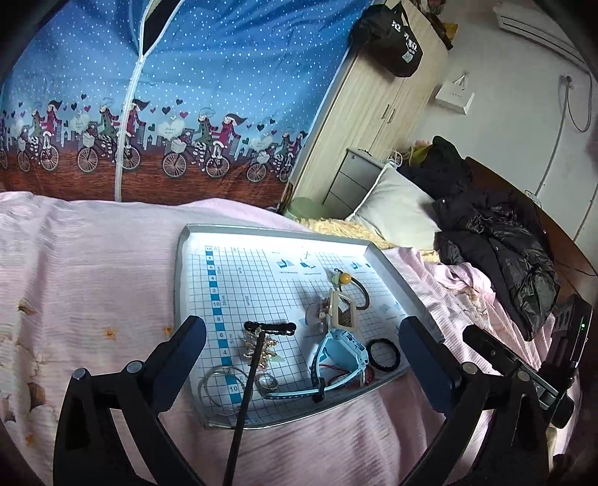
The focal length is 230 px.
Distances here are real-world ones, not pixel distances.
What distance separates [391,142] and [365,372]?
137.7 cm

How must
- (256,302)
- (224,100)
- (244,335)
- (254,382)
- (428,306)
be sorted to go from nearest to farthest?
(254,382)
(244,335)
(256,302)
(428,306)
(224,100)

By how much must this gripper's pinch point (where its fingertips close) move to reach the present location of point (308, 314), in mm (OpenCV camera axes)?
(10, 44, 150)

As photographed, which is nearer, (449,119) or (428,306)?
(428,306)

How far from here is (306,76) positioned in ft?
2.342

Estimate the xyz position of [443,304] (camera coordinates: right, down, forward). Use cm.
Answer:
(29.1, 10.7, 39.2)

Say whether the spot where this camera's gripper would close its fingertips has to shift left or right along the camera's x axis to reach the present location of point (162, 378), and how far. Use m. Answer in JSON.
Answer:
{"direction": "left", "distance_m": 0.048}

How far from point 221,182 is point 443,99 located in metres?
1.450

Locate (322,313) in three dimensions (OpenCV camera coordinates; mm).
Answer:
(26, 73, 266)

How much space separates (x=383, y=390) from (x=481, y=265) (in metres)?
0.586

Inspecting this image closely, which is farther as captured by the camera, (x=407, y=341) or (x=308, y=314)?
(x=308, y=314)

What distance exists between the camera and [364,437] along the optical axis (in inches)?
6.74

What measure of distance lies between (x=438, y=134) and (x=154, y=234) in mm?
1581

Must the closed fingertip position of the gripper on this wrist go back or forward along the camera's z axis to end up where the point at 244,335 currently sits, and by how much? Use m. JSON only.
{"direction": "forward", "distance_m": 0.096}

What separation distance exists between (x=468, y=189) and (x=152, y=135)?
117.1 centimetres

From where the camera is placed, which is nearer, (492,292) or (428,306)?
(428,306)

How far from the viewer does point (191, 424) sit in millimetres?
133

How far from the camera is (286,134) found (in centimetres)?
88.5

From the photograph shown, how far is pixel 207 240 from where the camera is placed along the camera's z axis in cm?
31.1

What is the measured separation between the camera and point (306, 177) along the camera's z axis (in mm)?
1157

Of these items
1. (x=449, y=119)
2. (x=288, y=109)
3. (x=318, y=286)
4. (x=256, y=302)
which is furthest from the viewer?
(x=449, y=119)

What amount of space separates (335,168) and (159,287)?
1.142m

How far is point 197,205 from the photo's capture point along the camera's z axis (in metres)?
0.468

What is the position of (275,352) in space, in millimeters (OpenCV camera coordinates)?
(-26, 105, 223)

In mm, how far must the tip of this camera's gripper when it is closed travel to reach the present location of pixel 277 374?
117

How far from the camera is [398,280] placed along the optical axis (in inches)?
15.36

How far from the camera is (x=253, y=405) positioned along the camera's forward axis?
6.79 inches
